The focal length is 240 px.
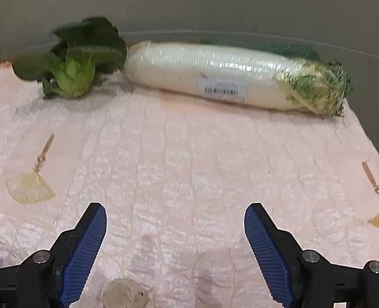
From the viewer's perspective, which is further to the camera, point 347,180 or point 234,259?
point 347,180

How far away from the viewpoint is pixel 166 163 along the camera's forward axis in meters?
0.247

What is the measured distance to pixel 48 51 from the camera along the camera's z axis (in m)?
0.266

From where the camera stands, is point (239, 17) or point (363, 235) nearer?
point (363, 235)

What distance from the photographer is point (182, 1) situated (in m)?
0.500

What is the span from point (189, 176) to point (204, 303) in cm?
12.1

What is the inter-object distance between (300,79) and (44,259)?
290 mm

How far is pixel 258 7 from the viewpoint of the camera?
497mm

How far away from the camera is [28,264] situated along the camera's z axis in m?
0.065

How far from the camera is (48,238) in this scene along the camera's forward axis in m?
0.183

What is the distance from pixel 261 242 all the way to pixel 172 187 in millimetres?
136

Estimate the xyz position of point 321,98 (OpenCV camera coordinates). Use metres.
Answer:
(0.165, -0.067, 0.265)

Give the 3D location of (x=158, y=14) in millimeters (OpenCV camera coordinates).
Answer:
(-72, -344, 528)

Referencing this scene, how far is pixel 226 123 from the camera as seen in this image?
0.290 metres

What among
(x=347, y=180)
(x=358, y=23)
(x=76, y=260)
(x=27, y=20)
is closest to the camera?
(x=76, y=260)

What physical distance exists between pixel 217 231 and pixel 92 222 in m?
0.121

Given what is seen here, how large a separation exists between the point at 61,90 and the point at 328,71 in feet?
1.216

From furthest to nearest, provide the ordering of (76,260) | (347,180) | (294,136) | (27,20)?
(27,20)
(294,136)
(347,180)
(76,260)

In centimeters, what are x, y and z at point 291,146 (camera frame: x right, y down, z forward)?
(11.7, -0.8, 26.2)

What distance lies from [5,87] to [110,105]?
0.908 feet

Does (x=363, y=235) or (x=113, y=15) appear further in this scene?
(x=113, y=15)

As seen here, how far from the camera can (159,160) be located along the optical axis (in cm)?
24.9

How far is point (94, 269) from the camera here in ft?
0.553
